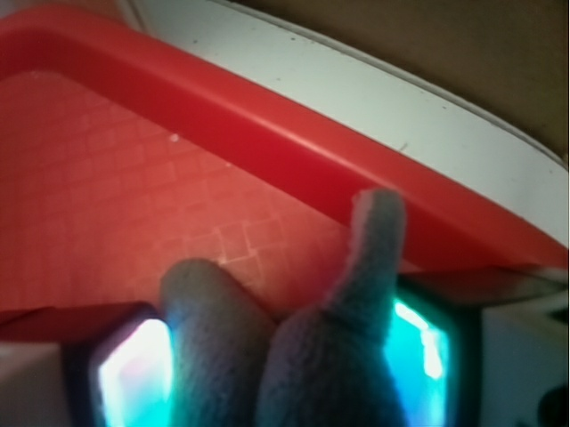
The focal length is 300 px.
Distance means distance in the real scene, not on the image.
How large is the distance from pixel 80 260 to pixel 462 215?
0.094 m

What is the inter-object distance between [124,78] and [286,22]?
0.057 metres

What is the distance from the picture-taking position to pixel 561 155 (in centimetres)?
8.9

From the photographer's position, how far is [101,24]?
7.3 cm

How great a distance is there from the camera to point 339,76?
93 millimetres

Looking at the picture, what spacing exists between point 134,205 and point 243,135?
0.036m

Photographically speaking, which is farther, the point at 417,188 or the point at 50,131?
the point at 50,131

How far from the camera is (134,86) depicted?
0.078 m

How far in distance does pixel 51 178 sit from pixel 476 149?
130 mm

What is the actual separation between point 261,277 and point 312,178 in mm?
29

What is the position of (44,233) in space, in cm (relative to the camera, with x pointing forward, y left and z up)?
(7.8, 6.3, -0.4)

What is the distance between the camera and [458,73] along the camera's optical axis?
86 mm

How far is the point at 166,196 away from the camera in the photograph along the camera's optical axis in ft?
0.266

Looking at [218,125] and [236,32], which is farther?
[236,32]

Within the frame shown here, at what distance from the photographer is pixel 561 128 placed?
0.082m

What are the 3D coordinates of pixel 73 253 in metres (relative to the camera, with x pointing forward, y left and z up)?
(0.077, 0.053, -0.010)

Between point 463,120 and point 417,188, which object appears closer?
point 417,188

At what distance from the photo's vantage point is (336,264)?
3.06 inches

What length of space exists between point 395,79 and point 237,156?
0.195ft

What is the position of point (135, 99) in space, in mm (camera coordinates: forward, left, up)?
(81, 38, 34)

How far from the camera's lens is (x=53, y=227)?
78mm
